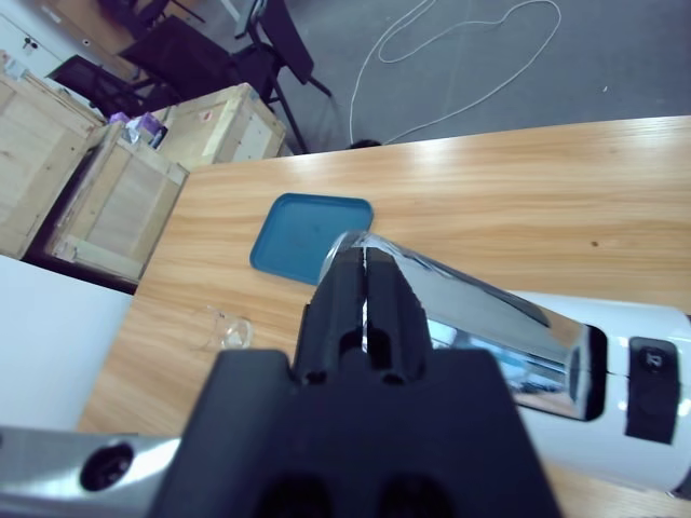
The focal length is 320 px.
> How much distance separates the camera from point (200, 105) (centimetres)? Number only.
159.1
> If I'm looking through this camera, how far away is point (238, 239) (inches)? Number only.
26.9
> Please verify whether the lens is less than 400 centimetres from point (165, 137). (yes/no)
yes
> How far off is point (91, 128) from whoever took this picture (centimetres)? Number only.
94.2
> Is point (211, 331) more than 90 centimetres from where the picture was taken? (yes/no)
no
